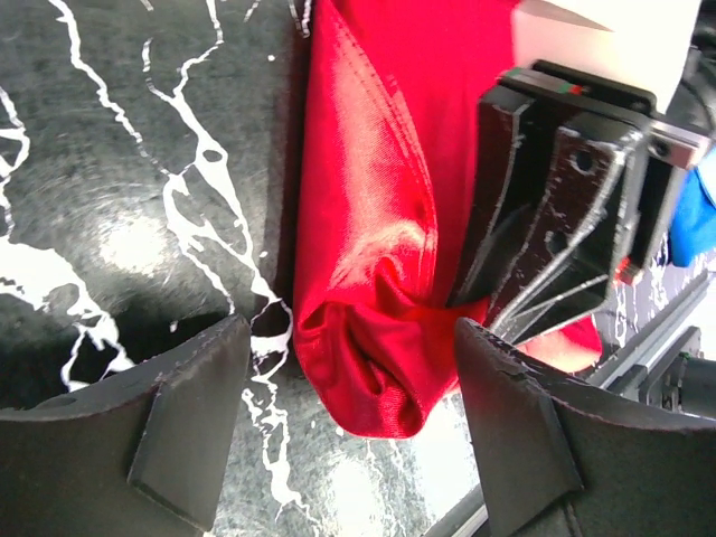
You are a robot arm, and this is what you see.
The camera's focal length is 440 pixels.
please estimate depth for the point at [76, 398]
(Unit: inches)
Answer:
3.0
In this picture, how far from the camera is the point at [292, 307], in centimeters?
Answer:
16.7
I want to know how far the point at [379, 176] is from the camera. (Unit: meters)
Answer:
0.163
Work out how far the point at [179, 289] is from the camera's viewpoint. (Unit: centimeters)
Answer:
14.0
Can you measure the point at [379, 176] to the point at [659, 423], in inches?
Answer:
4.8
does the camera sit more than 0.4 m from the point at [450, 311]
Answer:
No
